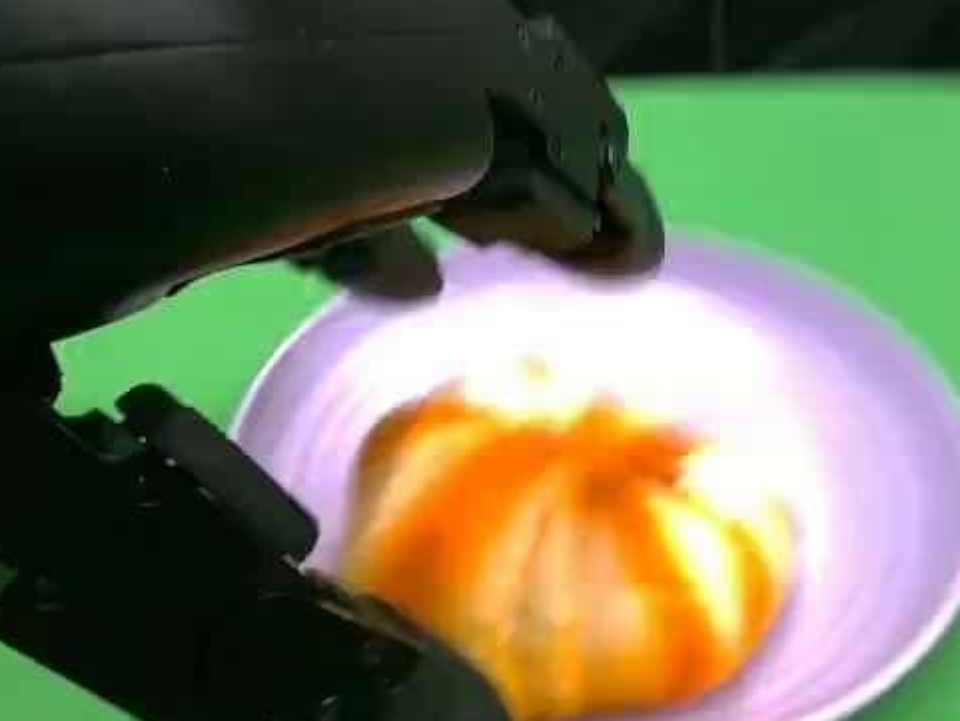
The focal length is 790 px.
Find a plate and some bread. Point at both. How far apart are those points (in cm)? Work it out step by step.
Plate: at (899, 492), depth: about 21.4 cm
Bread: at (555, 552), depth: about 16.0 cm
Offset across the image: about 9.7 cm
Depth offset = 21.4 - 16.0 = 5.4 cm
Straight-line distance = sqrt(offset across the image^2 + depth offset^2) = sqrt(9.7^2 + 5.4^2) = 11.1 cm
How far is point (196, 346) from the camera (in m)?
0.294
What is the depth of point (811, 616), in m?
0.190
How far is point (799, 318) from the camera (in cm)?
26.6
